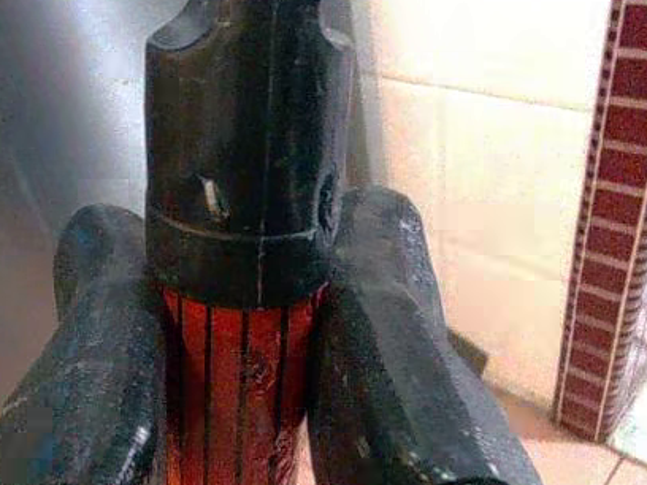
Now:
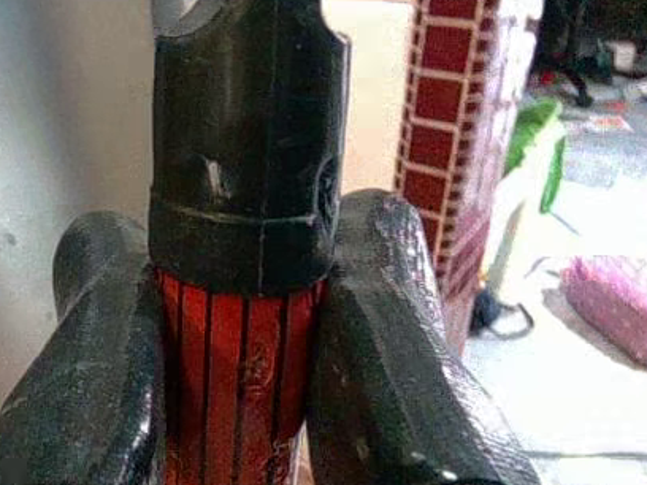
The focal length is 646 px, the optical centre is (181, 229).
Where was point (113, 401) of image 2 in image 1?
on the gripper
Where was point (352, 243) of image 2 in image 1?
on the gripper
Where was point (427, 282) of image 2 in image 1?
on the gripper
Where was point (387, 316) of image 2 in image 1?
on the gripper
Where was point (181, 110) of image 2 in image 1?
on the gripper
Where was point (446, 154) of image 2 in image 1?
out of view
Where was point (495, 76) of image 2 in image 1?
out of view
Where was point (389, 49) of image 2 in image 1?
out of view
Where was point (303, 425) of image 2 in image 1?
on the gripper
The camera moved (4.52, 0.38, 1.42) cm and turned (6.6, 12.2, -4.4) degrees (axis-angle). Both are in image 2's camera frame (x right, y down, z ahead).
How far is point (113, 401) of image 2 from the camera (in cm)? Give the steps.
In image 1: it moves with the camera, so can't triangulate
Depth by eye ≈ 6.1 cm
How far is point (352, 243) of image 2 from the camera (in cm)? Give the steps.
In image 1: it moves with the camera, so can't triangulate
Depth by eye ≈ 8.5 cm
